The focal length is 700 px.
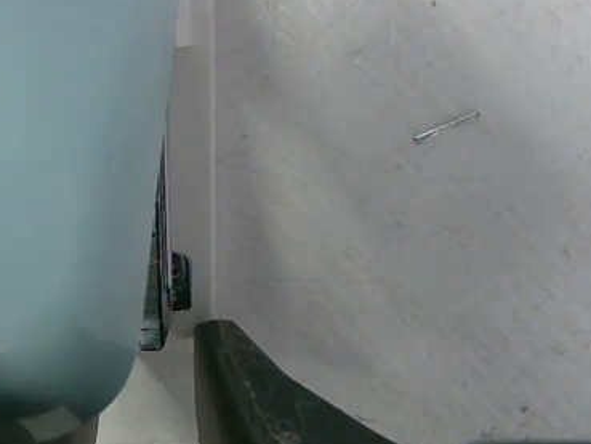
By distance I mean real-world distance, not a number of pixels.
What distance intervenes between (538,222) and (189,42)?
7.6 centimetres

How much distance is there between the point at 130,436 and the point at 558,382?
0.312 ft

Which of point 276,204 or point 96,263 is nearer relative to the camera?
point 96,263

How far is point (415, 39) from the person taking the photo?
0.450ft

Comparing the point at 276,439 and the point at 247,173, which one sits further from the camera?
the point at 247,173

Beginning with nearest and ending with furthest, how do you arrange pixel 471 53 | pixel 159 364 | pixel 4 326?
pixel 4 326
pixel 471 53
pixel 159 364

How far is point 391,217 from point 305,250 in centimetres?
1.9

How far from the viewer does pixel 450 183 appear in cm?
14.4

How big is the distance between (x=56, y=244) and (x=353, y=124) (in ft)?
0.284

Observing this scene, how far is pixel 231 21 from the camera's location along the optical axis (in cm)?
13.9

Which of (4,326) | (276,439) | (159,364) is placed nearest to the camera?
(4,326)

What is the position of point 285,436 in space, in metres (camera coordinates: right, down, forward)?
(-0.001, 0.026, 0.084)

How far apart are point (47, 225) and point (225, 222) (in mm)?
84

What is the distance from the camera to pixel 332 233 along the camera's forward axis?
0.485 ft

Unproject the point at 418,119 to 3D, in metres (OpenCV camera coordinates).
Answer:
(0.023, -0.019, 0.141)

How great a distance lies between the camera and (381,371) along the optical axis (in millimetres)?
155

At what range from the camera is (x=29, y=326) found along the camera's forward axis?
0.201 ft

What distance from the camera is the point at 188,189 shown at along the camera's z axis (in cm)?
14.7

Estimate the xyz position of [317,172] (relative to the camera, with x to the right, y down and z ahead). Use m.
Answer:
(0.004, -0.010, 0.145)

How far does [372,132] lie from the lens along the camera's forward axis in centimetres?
14.2

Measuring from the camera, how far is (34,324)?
6.1cm

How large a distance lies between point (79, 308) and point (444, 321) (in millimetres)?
101
